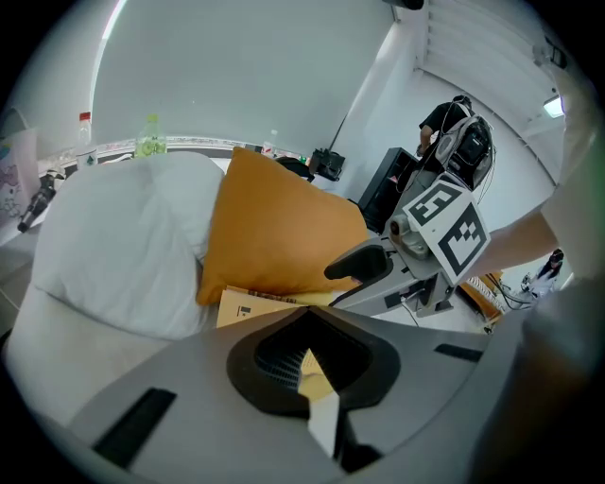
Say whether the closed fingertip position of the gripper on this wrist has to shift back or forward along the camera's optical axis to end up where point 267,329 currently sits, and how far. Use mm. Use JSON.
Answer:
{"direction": "back", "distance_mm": 42}

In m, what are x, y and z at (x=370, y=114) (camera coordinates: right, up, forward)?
(0.621, 1.186, 1.036)

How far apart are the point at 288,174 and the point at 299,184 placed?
0.043m

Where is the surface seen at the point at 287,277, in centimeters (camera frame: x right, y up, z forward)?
(-3.4, -7.7, 27.6)

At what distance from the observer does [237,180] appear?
0.294 metres

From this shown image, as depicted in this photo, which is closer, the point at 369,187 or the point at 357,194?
the point at 369,187

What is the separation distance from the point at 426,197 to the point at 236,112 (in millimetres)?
756

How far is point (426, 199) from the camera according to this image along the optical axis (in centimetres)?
12.8

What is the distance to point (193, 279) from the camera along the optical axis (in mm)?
212

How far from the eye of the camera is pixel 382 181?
4.831 feet

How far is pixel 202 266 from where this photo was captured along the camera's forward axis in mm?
248

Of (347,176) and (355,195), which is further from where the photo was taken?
(355,195)

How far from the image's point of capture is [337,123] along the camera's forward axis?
111.5 centimetres

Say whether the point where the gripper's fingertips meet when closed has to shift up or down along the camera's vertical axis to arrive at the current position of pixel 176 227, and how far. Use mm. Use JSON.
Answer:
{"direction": "up", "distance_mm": 74}

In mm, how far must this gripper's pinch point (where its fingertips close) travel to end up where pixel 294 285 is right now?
183

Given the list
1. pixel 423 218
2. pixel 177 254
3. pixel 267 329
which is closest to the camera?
pixel 267 329

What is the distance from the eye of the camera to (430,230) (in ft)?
0.334

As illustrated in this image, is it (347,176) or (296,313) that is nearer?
(296,313)

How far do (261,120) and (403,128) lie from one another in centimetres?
208.0

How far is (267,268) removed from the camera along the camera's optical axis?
0.840 feet

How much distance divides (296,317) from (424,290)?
0.148 metres

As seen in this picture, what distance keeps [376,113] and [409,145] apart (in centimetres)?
90.4

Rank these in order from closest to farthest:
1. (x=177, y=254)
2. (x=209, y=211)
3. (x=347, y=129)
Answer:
1. (x=177, y=254)
2. (x=209, y=211)
3. (x=347, y=129)

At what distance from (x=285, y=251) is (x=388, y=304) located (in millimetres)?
201

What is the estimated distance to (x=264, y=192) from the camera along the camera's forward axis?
30.6 cm

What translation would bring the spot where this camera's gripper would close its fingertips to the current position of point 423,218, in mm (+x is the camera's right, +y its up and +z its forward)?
(110, 73, 7)

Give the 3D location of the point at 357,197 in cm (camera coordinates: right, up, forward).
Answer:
(87.3, 69.2, 223.1)
